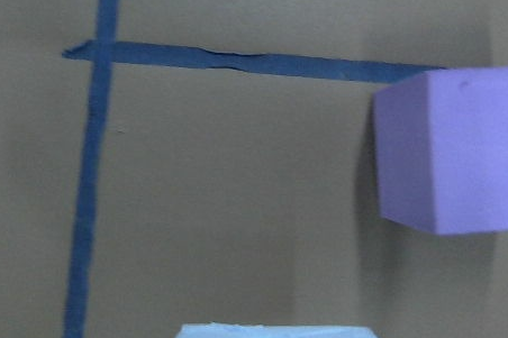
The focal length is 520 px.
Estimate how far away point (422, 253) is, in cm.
24.5
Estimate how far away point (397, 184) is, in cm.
21.9
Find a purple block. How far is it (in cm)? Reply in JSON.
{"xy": [479, 145], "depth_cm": 18.7}
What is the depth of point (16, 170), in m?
0.236
